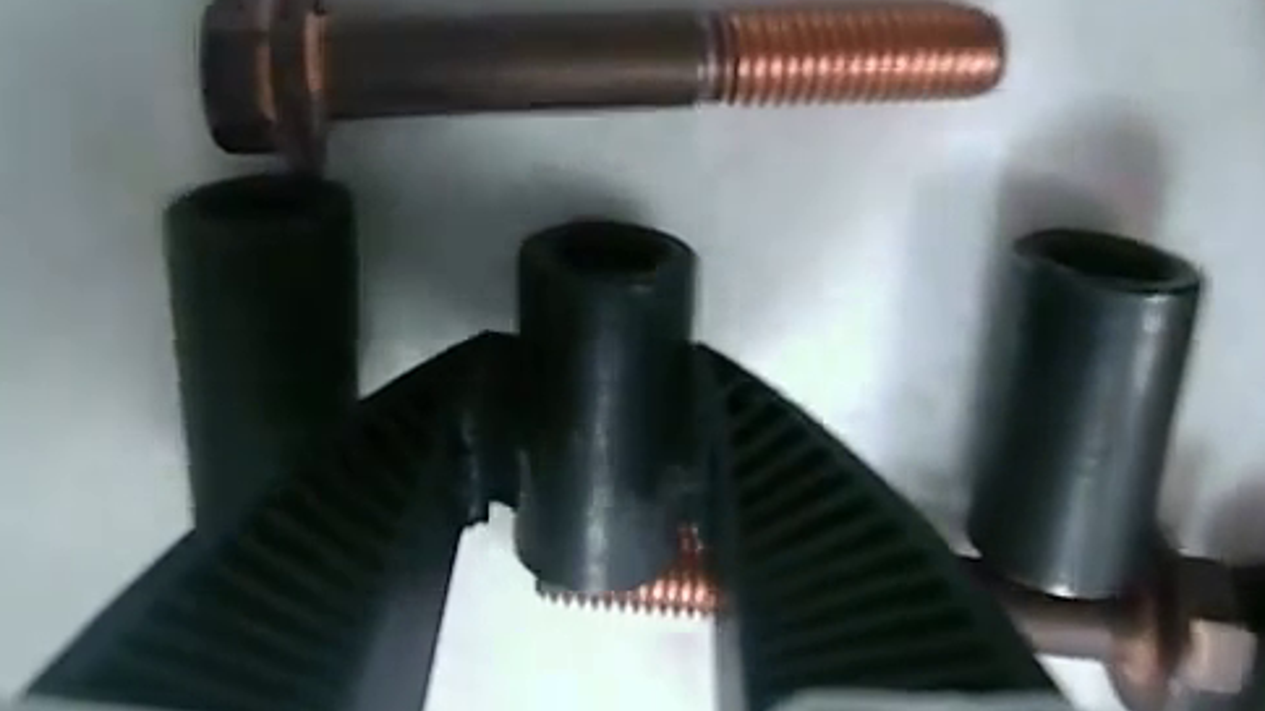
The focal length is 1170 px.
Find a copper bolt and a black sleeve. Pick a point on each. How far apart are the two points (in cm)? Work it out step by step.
Copper bolt: at (599, 58), depth ≈ 13.0 cm
Black sleeve: at (605, 435), depth ≈ 12.5 cm
Difference across the image ≈ 4.1 cm
Depth difference = 13.0 - 12.5 = 0.5 cm
Total distance = sqrt(difference across the image^2 + depth difference^2) = sqrt(4.1^2 + 0.5^2) = 4.1 cm
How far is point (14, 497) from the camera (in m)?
0.16
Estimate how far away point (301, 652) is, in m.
0.09
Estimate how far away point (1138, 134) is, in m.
0.14
